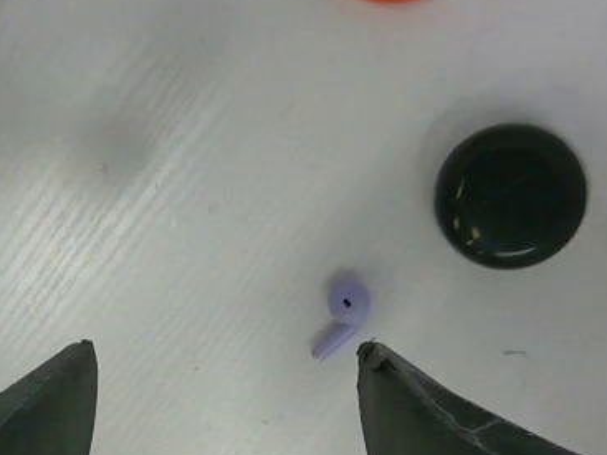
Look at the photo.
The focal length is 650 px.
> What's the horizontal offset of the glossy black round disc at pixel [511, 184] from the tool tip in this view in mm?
The sideways correction needed to align the end effector with the glossy black round disc at pixel [511, 184] is 92 millimeters right.
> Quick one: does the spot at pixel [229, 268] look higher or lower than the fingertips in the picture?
In the picture, the spot at pixel [229, 268] appears higher than the fingertips.
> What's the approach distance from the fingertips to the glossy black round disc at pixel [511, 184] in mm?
Along where the gripper points, the separation between its tips and the glossy black round disc at pixel [511, 184] is 74 millimeters.
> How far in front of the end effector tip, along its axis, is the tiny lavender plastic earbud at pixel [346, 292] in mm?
Only counting the approach direction, the tiny lavender plastic earbud at pixel [346, 292] is forward of the fingertip plane by 61 millimeters.
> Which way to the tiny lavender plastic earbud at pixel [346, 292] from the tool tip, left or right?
Relative to the end effector, the tiny lavender plastic earbud at pixel [346, 292] falls on the right.
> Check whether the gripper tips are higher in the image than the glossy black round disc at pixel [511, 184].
No.
